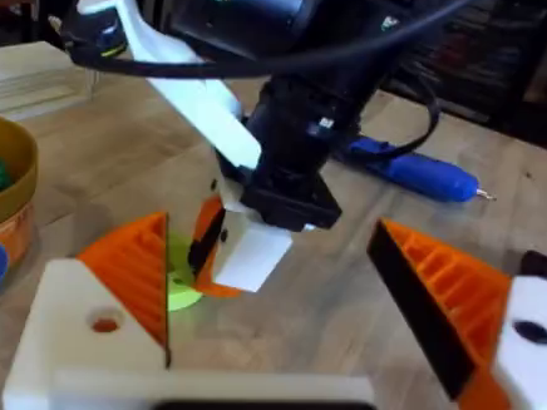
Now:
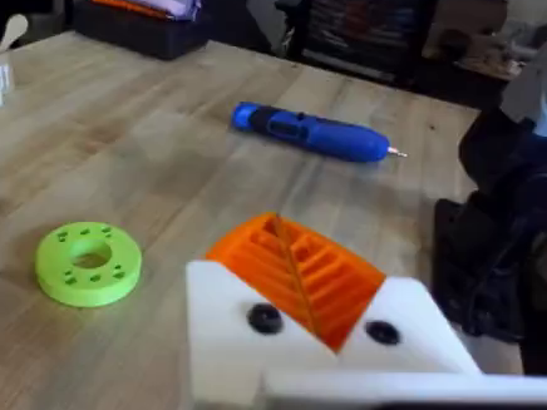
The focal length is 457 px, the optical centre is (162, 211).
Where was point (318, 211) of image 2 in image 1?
hidden
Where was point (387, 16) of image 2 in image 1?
[489, 54]
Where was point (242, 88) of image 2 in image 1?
hidden
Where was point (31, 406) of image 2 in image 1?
hidden
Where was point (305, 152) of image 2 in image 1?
[385, 182]
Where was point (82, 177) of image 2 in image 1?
[156, 177]
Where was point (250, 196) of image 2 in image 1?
hidden
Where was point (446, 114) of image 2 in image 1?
[544, 163]
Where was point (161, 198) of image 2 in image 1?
hidden
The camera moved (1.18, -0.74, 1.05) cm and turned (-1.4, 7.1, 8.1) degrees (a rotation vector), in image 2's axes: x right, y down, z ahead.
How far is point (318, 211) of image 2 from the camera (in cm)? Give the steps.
In image 1: hidden, so can't triangulate
Estimated depth ≈ 50.7 cm
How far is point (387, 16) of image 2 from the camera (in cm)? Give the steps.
In image 1: (489, 54)
Lens distortion: small
Without the rotation = (489, 54) rotated by (1.4, -7.1, -8.1) degrees = (389, 15)
Parallax in x = 389 − 387 = 2 px, too small to triangulate
Estimated depth ≈ 160.0 cm
